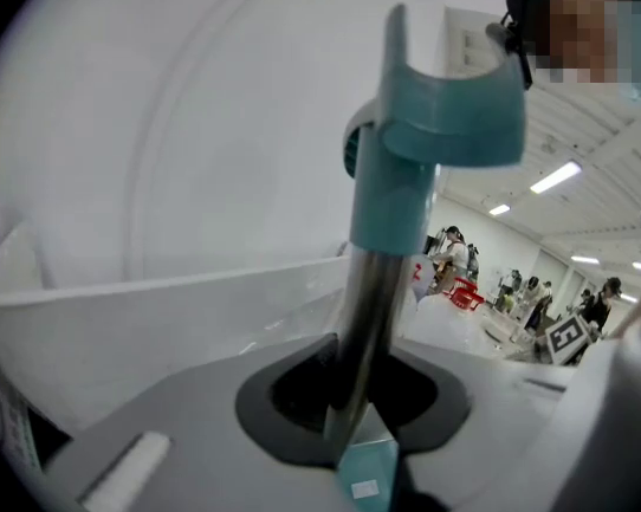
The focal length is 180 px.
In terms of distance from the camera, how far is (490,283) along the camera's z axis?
11.071 ft

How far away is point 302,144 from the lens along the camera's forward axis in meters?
0.436

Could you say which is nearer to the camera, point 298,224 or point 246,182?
point 246,182

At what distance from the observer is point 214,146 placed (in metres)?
0.288

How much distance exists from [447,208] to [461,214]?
1.502 ft

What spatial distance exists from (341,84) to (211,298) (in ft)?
2.066

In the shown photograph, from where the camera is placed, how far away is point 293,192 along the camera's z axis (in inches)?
19.62

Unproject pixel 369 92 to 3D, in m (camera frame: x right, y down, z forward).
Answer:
(0.165, -0.609, 0.503)

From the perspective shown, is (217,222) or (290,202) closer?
(217,222)

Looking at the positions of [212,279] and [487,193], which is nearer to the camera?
[212,279]

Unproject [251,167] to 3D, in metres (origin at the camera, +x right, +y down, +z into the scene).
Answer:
(-0.158, -0.196, 0.367)

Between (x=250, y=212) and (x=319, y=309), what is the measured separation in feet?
1.085

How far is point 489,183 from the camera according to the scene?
281.3cm

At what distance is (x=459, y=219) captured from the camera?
4.145 m

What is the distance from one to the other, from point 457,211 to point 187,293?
19.498ft

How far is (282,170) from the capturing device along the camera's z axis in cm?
43.4

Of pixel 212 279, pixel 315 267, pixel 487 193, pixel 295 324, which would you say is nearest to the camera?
pixel 212 279

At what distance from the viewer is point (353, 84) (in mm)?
432

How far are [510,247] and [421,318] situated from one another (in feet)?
17.903

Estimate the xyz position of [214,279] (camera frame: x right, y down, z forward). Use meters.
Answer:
(-0.129, 0.029, 0.205)

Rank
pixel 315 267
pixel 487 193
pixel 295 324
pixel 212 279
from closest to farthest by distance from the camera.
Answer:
1. pixel 212 279
2. pixel 315 267
3. pixel 295 324
4. pixel 487 193

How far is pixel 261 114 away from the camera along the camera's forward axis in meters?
0.316

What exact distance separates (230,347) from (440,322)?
0.636m
